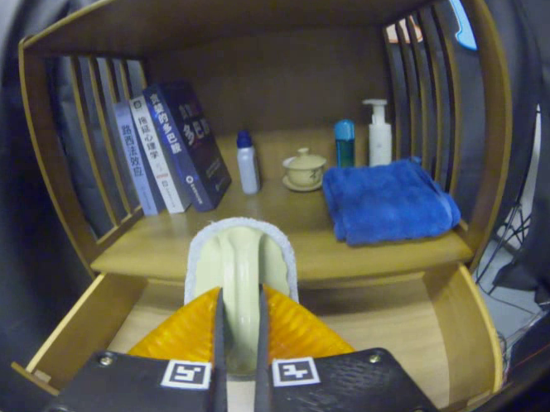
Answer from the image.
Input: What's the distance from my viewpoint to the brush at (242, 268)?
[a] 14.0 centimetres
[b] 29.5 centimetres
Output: [a] 14.0 centimetres
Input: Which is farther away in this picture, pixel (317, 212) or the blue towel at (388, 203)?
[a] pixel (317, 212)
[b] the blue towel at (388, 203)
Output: [a] pixel (317, 212)
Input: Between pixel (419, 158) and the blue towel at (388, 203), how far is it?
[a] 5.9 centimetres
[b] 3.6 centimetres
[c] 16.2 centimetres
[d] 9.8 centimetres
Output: [c] 16.2 centimetres
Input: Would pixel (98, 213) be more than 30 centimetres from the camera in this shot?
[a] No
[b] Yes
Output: [b] Yes
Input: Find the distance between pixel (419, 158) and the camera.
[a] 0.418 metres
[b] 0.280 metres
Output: [a] 0.418 metres
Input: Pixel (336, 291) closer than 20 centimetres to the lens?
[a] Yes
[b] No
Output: [b] No
